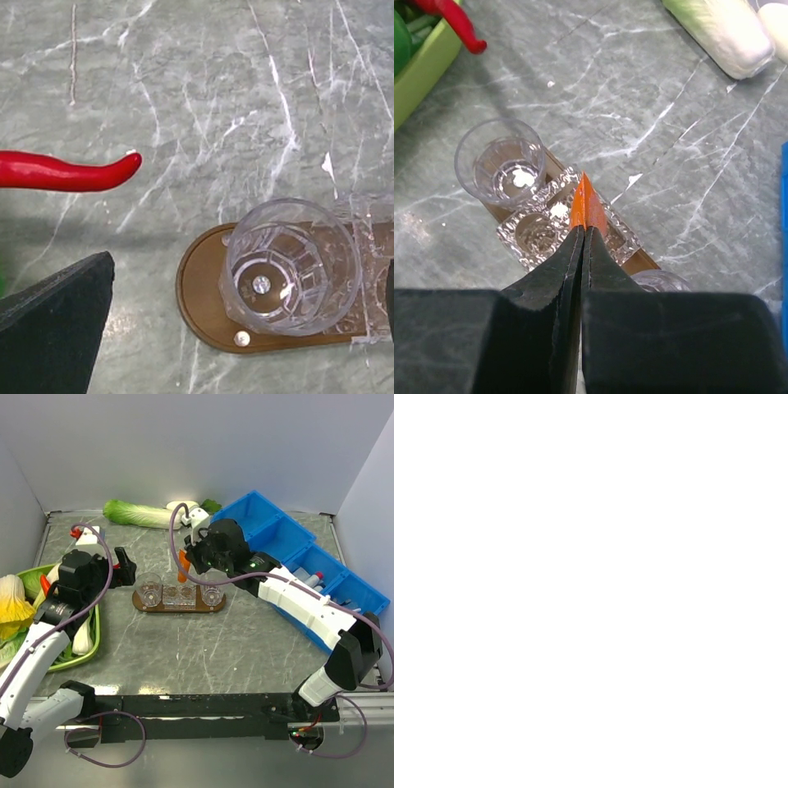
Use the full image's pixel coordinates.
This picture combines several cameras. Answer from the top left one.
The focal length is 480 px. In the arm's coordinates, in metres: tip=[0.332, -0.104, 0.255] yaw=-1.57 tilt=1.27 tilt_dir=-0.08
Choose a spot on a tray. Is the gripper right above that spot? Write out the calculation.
Tray: at (206, 296)
Spot straight below the gripper: (179, 345)
Offset right in the picture ≈ 0.014 m
Offset up in the picture ≈ 0.033 m
Picture right, in the arm's axes = (cos(yaw), sin(yaw)) = (cos(-1.57), sin(-1.57)) = (0.001, -1.000)
Picture up, in the arm's axes = (-sin(yaw), cos(yaw)) = (1.000, 0.001)
Move = offset right × picture right + offset up × picture up = 0.014 × (0.001, -1.000) + 0.033 × (1.000, 0.001) = (0.033, -0.014) m
Target = tip + move = (0.332, -0.104) + (0.033, -0.014) = (0.365, -0.118) m
Distance to move = √(0.033² + (-0.014)²) = 0.036 m
Lined up (within 0.02 m)? 0.036 ≥ 0.02, so no
